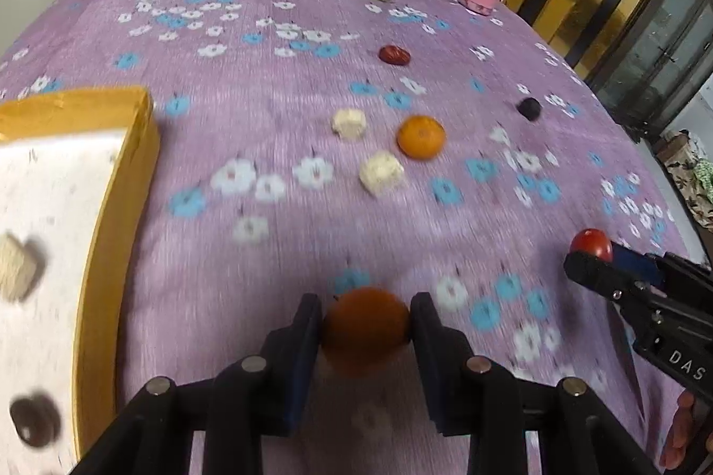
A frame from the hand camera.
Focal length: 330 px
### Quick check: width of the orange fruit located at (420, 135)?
Approximately 3.1 cm.

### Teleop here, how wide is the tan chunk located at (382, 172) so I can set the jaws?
Roughly 2.4 cm.

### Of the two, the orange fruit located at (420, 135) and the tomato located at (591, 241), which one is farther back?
I'd go with the orange fruit.

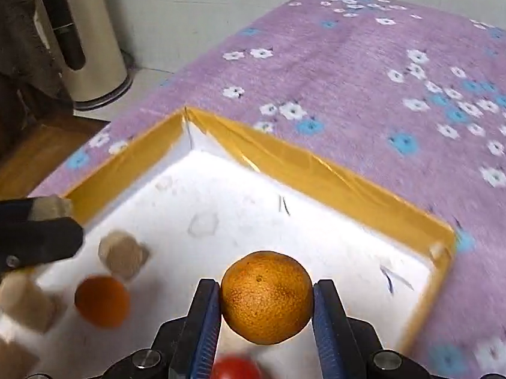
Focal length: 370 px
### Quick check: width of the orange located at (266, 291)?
Approximately 2.9 cm.

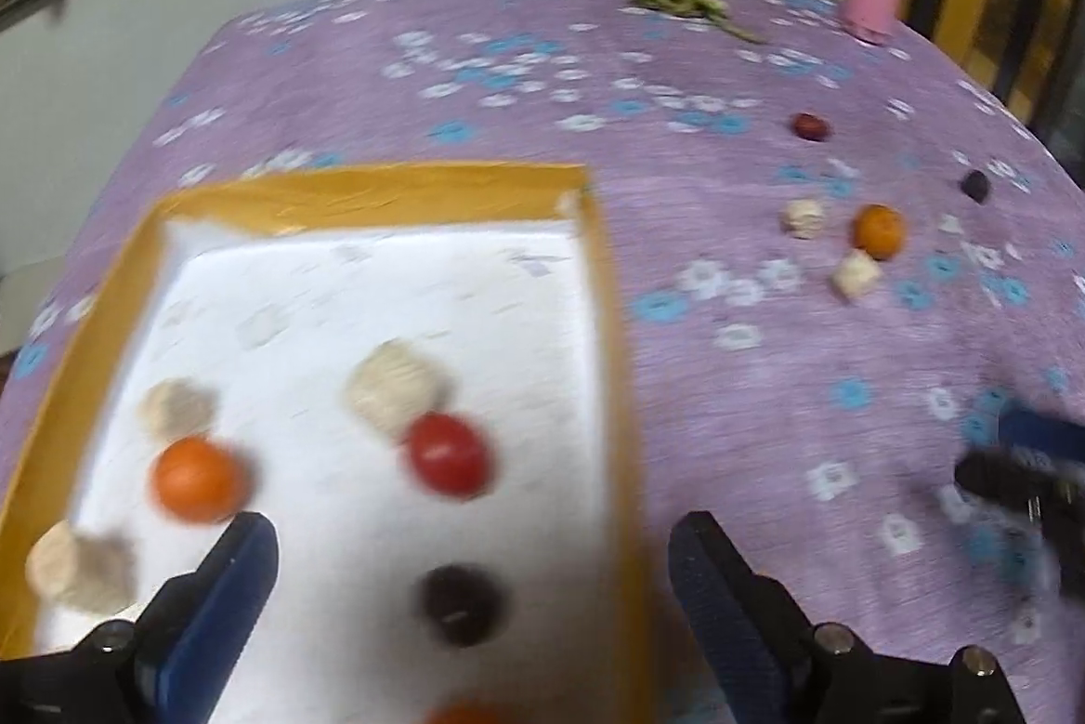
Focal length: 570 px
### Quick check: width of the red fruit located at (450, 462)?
Approximately 3.0 cm.

